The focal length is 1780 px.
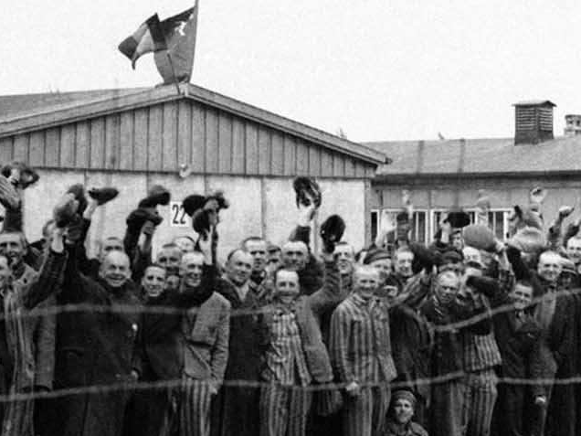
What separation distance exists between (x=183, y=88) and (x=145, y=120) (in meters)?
0.56

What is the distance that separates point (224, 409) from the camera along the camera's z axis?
10.5 meters

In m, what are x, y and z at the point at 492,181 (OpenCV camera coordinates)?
(3.12, -0.56, 27.47)

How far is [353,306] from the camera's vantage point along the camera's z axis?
10.9 m

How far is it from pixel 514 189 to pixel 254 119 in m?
7.33

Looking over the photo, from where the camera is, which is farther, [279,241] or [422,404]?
[279,241]

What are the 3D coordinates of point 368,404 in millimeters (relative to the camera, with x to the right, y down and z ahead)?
(477, 1140, 10876)

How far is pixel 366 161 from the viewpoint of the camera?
22982mm

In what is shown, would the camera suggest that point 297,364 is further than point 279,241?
No

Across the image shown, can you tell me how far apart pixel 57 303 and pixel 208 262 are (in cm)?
97

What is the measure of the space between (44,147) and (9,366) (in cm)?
957

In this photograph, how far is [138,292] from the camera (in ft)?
33.2

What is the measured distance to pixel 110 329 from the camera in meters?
9.77

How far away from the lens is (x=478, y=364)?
11456mm

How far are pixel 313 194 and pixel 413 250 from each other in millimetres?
868

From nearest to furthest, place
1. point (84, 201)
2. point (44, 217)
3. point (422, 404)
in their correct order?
point (84, 201) < point (422, 404) < point (44, 217)

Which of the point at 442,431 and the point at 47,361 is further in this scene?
the point at 442,431

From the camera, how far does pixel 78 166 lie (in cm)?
1931

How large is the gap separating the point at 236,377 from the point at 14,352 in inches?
57.9

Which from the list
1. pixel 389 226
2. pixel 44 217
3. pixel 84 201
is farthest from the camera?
pixel 389 226

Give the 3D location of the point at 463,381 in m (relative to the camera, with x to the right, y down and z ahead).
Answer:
(1.11, 1.05, 11.43)

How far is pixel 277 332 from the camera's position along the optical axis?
10.6 metres

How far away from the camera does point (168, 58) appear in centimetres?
1856
